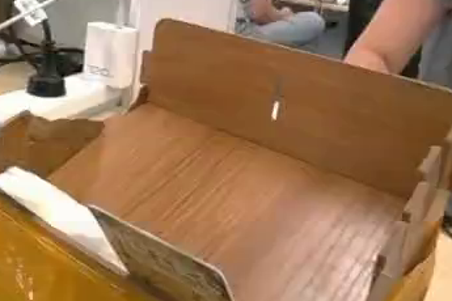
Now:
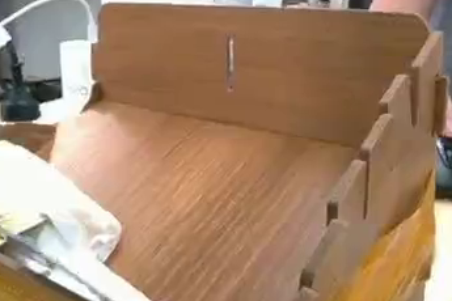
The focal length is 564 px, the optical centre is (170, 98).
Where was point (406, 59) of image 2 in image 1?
[441, 131]
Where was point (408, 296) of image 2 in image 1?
out of view
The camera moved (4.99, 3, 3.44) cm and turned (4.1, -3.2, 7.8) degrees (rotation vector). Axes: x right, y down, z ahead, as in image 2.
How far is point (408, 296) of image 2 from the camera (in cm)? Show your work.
In image 1: out of view, so can't triangulate
Depth by eye ≈ 22.4 cm
